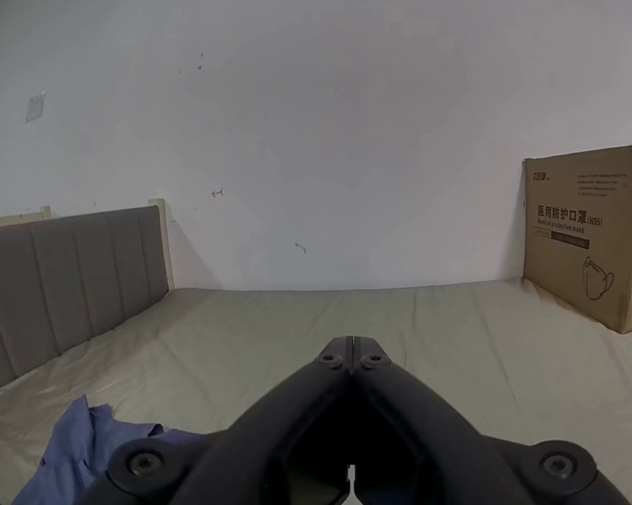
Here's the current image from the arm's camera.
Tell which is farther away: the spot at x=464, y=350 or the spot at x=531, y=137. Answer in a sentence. Measured from the camera, the farther of the spot at x=464, y=350 and the spot at x=531, y=137 is the spot at x=531, y=137.
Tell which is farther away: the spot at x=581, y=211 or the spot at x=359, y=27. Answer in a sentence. Measured from the camera, the farther of the spot at x=581, y=211 and the spot at x=359, y=27 is the spot at x=359, y=27.
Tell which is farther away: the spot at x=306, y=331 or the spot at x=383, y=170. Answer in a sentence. Measured from the camera, the farther of the spot at x=306, y=331 and the spot at x=383, y=170 is the spot at x=383, y=170.
